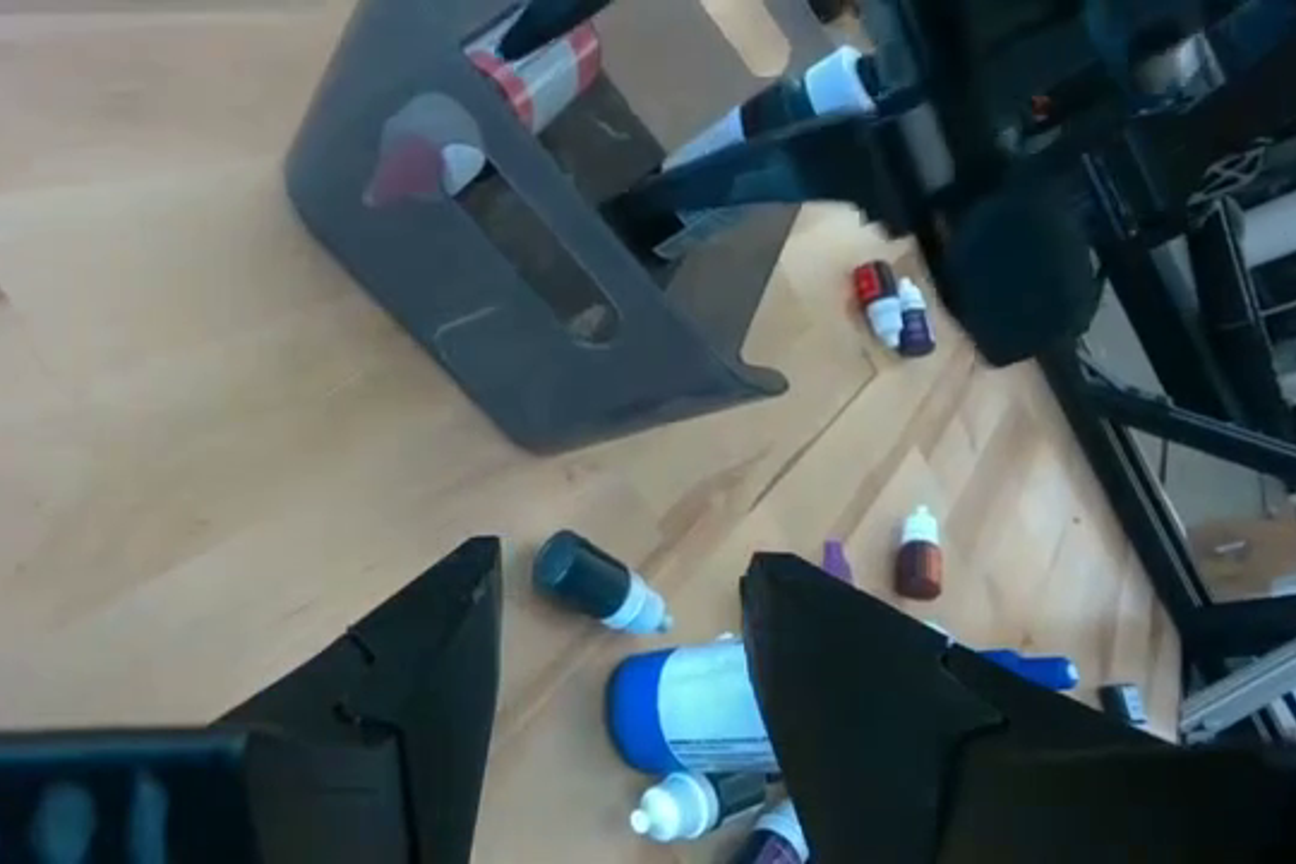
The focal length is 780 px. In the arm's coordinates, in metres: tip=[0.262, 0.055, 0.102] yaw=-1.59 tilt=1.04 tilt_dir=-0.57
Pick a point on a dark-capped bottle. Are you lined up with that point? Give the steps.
Dark-capped bottle: at (591, 579)
Spot straight below the gripper: (305, 677)
Offset right in the picture ≈ 0.073 m
Offset up in the picture ≈ 0.033 m
Picture right, in the arm's axes = (cos(yaw), sin(yaw)) = (cos(-1.59), sin(-1.59)) = (-0.019, -1.000)
Picture up, in the arm's axes = (-sin(yaw), cos(yaw)) = (1.000, -0.019)
Move = offset right × picture right + offset up × picture up = 0.073 × (-0.019, -1.000) + 0.033 × (1.000, -0.019) = (0.032, -0.074) m
New position = tip + move = (0.262, 0.055) + (0.032, -0.074) = (0.294, -0.019) m
Length of the move = √(0.032² + (-0.074)²) = 0.081 m
Lined up (within 0.02 m)? 0.081 ≥ 0.02, so no
